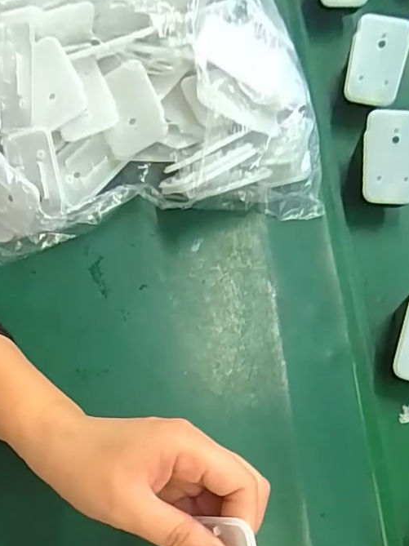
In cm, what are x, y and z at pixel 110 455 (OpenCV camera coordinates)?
(-4.4, 8.6, 20.2)

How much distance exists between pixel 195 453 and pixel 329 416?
0.519 ft

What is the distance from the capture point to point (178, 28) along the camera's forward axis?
14.75 inches

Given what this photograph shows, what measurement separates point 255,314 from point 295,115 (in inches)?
5.62

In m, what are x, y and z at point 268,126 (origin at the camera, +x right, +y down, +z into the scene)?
(0.039, -0.094, 0.401)

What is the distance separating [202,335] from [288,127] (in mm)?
160

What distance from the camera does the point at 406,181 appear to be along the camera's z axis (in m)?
0.42

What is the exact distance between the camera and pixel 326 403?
1.123 feet

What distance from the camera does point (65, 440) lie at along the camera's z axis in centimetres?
20.9

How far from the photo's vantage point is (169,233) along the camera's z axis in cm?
39.6

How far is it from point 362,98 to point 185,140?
0.16 meters

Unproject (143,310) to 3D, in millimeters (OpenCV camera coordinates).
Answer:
(-48, 33, 356)

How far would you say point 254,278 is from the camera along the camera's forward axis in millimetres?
383

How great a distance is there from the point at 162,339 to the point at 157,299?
3.3 cm

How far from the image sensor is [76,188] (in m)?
0.37

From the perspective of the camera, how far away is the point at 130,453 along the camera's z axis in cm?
20.3

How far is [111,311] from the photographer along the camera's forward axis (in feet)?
1.15

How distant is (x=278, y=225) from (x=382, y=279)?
3.61 inches
